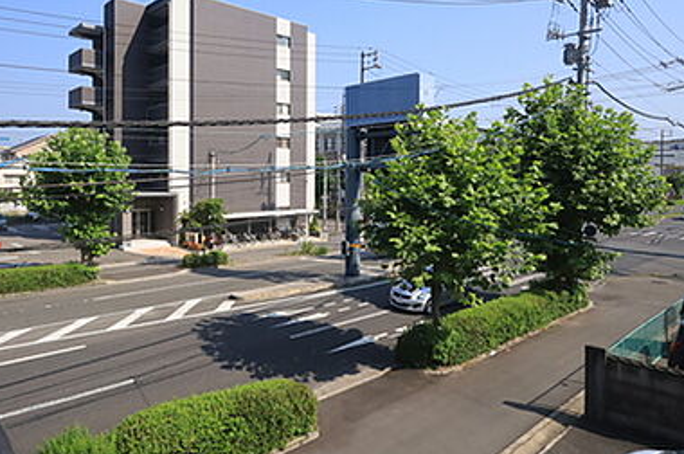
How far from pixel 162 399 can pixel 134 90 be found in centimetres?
3050

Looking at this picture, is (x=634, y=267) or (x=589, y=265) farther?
(x=634, y=267)

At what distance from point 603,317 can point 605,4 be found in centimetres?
1144

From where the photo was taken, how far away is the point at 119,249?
114ft

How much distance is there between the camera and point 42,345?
1424 cm

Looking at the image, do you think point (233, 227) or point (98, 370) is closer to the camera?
point (98, 370)

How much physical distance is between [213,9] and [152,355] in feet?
99.7

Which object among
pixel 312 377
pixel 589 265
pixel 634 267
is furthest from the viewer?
pixel 634 267

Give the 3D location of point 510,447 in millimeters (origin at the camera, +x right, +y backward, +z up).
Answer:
(2937, -9437, -3853)

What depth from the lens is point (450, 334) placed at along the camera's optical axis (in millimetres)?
12849

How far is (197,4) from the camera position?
3506 centimetres

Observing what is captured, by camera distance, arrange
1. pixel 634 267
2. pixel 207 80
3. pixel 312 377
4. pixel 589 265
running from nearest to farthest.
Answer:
pixel 312 377, pixel 589 265, pixel 634 267, pixel 207 80

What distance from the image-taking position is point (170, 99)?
34.2 metres

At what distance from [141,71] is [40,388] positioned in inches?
1187

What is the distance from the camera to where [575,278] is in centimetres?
1744

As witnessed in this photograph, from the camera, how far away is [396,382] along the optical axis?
12005mm

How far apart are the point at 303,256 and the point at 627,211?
70.4 feet

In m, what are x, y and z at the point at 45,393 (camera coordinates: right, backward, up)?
(-6.64, -11.09, -3.69)

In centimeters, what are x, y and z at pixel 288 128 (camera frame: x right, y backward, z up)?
(-466, -4212, 853)

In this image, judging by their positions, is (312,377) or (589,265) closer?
(312,377)

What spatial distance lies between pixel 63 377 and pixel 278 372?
516 cm

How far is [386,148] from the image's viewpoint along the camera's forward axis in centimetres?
2705

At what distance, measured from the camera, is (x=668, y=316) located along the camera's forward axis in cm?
1271
